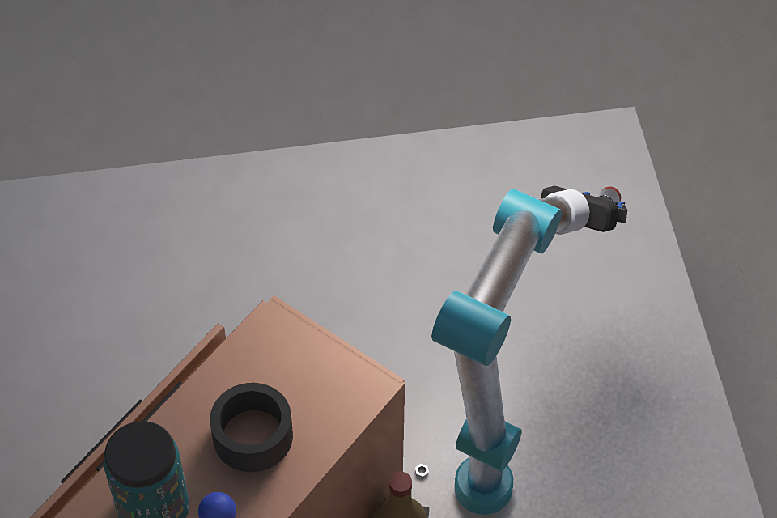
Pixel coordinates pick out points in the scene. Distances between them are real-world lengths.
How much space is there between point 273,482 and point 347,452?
0.338 ft

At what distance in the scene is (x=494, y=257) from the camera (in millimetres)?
2118

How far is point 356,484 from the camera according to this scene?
216.9 centimetres

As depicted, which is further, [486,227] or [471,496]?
[486,227]

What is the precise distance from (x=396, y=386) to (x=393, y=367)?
525mm

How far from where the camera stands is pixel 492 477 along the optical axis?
2.43 meters

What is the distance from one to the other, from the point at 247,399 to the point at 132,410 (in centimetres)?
32.7

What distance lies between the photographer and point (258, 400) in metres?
2.07

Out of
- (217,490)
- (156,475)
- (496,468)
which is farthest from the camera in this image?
(496,468)

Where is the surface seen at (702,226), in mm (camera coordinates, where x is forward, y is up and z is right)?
(3899, 78, 743)

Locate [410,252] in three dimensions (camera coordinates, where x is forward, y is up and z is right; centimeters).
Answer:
(277.1, 1.0, 3.7)

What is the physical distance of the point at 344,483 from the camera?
2125 mm

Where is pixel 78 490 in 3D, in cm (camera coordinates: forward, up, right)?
(222.5, -31.3, -41.9)

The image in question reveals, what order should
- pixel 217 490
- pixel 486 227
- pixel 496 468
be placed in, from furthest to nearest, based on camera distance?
pixel 486 227 > pixel 496 468 > pixel 217 490

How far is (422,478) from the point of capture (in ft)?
8.29

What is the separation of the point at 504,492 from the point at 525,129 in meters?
0.74

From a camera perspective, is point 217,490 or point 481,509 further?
point 481,509

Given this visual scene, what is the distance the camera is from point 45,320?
8.829ft

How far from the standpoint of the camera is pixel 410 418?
8.492 feet

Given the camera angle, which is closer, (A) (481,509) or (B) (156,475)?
(B) (156,475)

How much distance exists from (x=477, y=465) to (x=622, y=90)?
1932 millimetres

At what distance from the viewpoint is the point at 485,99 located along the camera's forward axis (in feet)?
13.52

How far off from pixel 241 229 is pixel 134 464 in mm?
957
